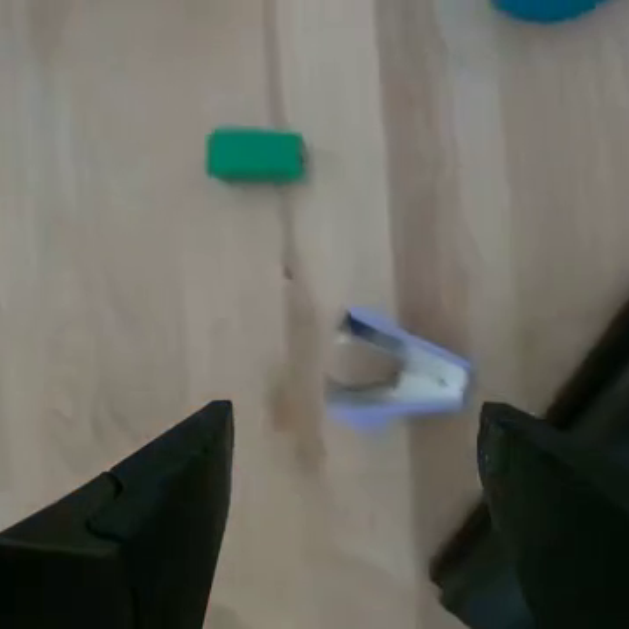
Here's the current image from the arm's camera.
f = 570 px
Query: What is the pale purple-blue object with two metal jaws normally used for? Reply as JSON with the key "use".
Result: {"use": "pulling staples out of paper"}
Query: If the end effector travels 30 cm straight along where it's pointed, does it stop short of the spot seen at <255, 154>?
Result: No.
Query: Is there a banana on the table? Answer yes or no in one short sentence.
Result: No, there is no banana in view.
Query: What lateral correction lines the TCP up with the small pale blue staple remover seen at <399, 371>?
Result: 3.0 cm to the right.
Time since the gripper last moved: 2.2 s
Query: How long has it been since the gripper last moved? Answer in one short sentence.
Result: It has been 2.2 seconds since the gripper last moved.
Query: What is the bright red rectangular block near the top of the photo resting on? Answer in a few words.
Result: The block is green, on a wooden surface.
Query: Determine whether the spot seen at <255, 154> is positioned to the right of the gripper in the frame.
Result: No.
